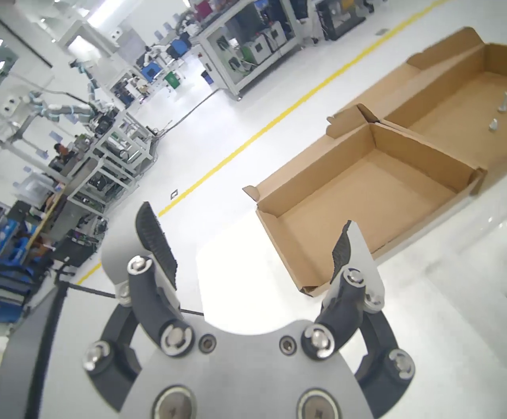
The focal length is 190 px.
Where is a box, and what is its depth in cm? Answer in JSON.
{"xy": [375, 175], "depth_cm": 39.8}
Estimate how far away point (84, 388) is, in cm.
34.7
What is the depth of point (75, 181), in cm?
306.0
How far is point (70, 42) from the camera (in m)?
3.89
